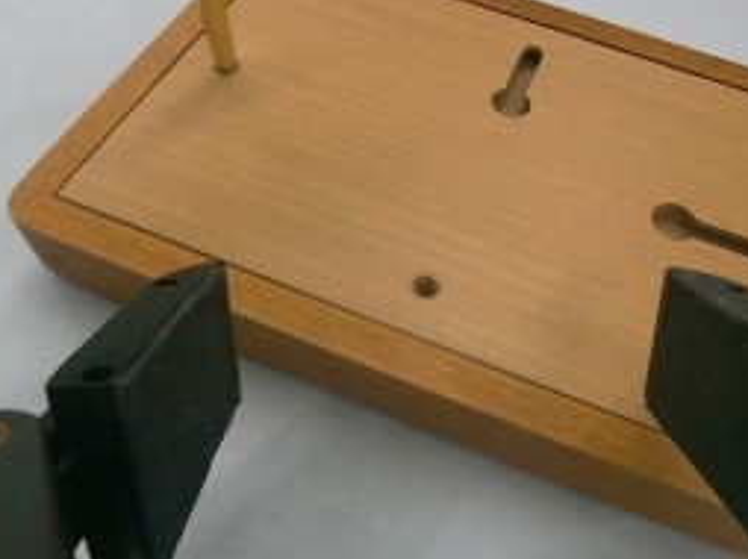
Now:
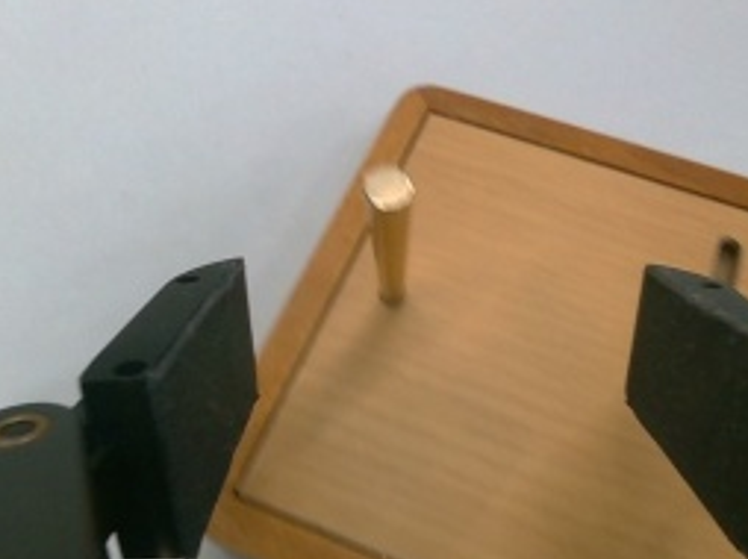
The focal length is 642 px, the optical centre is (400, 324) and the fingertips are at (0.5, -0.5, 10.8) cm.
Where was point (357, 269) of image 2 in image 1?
[197, 46]
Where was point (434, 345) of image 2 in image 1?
[264, 104]
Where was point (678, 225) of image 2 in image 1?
[490, 35]
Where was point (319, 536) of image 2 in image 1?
[124, 226]
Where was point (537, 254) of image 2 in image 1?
[363, 47]
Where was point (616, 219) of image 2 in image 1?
[436, 27]
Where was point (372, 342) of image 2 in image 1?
[202, 99]
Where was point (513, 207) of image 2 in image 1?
[347, 14]
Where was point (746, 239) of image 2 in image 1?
[548, 48]
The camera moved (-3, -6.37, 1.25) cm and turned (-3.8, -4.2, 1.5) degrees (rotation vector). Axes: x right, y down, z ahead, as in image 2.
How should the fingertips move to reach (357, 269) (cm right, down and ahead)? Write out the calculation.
Match in image 1: (197, 46)
Lens distortion: small
Without the rotation = (197, 46) rotated by (3.8, 4.2, -1.5) degrees = (234, 5)
Shift in y = 5 - 269 = -264 px
Pixels from centre = 5 - 324 = -319 px
Depth = (focal length · move down - pixels from centre · move ahead) / shift = (642 · (-6.37) - (-319) · 1.25) / (-264) = (-4089.54 - (-398.75)) / (-264) = -3690.79 / (-264) = 14.0 cm
Right of the camera = (x - centre x) · depth / focal length = (357 - 400) · 14.0 / 642 = -0.9 cm
Down from the camera = (y - centre y) · depth / focal length = (269 - 324) · 14.0 / 642 = -1.2 cm
From the fingertips = (right, down, depth) - fingertips = (-0.9, -1.2, 14.0) - (0.5, -0.5, 10.8) = (-1.4, -0.7, 3.2) cm
Would the fingertips close on that exact spot? no
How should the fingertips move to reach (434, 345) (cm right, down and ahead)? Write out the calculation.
Match in image 1: (264, 104)
Lens distortion: small
Without the rotation = (264, 104) rotated by (3.8, 4.2, -1.5) degrees = (303, 62)
Shift in y = 62 - 345 = -283 px
Pixels from centre = 62 - 324 = -262 px
Depth = (focal length · move down - pixels from centre · move ahead) / shift = (642 · (-6.37) - (-262) · 1.25) / (-283) = (-4089.54 - (-327.5)) / (-283) = -3762.04 / (-283) = 13.3 cm
Right of the camera = (x - centre x) · depth / focal length = (434 - 400) · 13.3 / 642 = 0.7 cm
Down from the camera = (y - centre y) · depth / focal length = (345 - 324) · 13.3 / 642 = 0.4 cm
From the fingertips = (right, down, depth) - fingertips = (0.7, 0.4, 13.3) - (0.5, -0.5, 10.8) = (0.2, 0.9, 2.5) cm
Would the fingertips close on that exact spot? no
